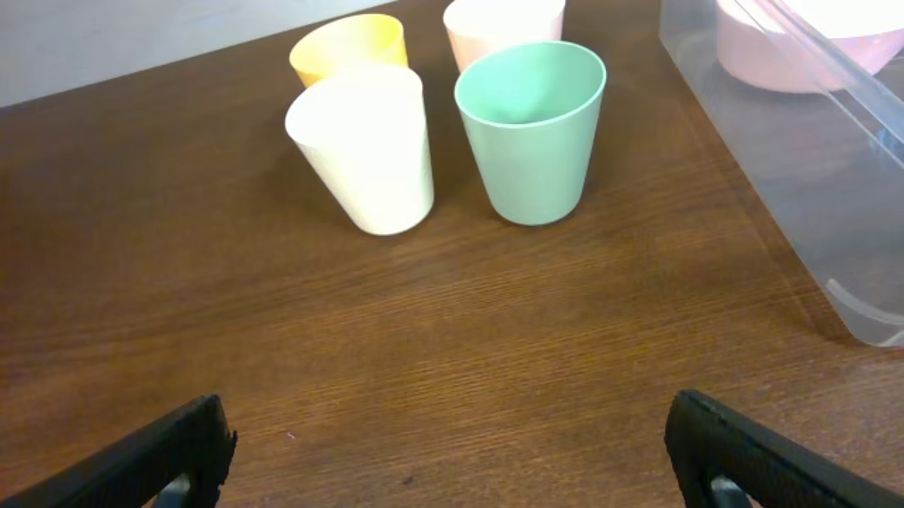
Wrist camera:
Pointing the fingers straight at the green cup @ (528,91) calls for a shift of 4.5 cm right and 4.0 cm up.
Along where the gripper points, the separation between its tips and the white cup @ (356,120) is 21.8 cm.
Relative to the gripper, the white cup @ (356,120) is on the left.
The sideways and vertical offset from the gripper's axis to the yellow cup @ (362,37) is 6.6 cm left and 6.9 cm up.
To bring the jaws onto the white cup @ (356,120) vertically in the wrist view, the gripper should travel 2.3 cm up.
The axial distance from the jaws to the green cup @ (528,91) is 21.7 cm.
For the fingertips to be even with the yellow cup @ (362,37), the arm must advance 29.1 cm.
